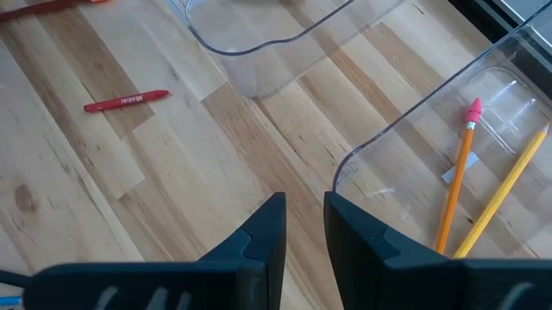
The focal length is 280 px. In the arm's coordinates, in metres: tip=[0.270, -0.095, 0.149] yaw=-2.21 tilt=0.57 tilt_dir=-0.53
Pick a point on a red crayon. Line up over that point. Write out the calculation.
Red crayon: at (127, 102)
Going straight down, the gripper lands at: (304, 210)
Error right in the image: about -0.184 m
Error up in the image: about 0.111 m
Image right, in the arm's axes = (cos(yaw), sin(yaw)) = (cos(-2.21), sin(-2.21)) = (-0.597, -0.803)
Image up, in the arm's axes = (-sin(yaw), cos(yaw)) = (0.803, -0.597)
Move = error right * image right + error up * image up = -0.184 * (-0.597, -0.803) + 0.111 * (0.803, -0.597) = (0.199, 0.081) m
Goal = tip + move = (0.270, -0.095) + (0.199, 0.081) = (0.469, -0.014) m
Length of the move = sqrt(0.199^2 + 0.081^2) = 0.215 m
Already lined up (within 0.02 m)? 0.215 >= 0.02, so no
